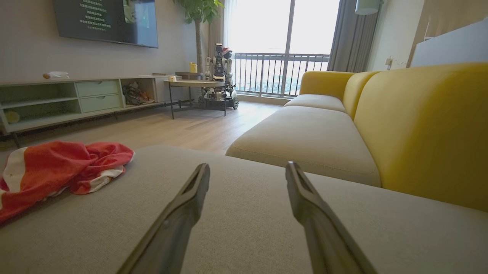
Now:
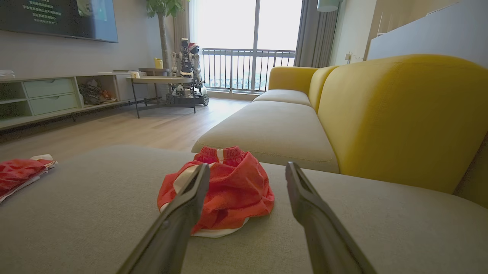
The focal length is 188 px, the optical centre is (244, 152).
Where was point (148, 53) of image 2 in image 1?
[184, 58]
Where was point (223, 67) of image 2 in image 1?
[254, 71]
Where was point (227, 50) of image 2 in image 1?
[259, 54]
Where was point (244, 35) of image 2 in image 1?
[276, 38]
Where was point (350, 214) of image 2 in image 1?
[403, 235]
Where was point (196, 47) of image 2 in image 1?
[229, 52]
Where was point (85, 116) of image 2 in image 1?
[126, 115]
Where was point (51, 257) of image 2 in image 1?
[107, 250]
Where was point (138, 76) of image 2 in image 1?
[174, 79]
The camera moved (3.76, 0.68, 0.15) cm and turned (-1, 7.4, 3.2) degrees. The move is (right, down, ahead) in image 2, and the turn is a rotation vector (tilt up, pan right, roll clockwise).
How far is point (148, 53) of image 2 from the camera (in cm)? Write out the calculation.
Match in image 1: (184, 58)
Lens distortion: small
Without the rotation = (184, 58) rotated by (1, -7.4, -3.2) degrees = (150, 53)
Parallax in x = 150 − 148 = 2 px, too small to triangulate
Depth ≈ 318.9 cm
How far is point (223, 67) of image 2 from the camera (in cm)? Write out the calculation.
Match in image 1: (254, 71)
Lens distortion: small
Without the rotation = (254, 71) rotated by (1, -7.4, -3.2) degrees = (225, 67)
Parallax in x = 225 − 223 = 2 px, too small to triangulate
Depth ≈ 407.3 cm
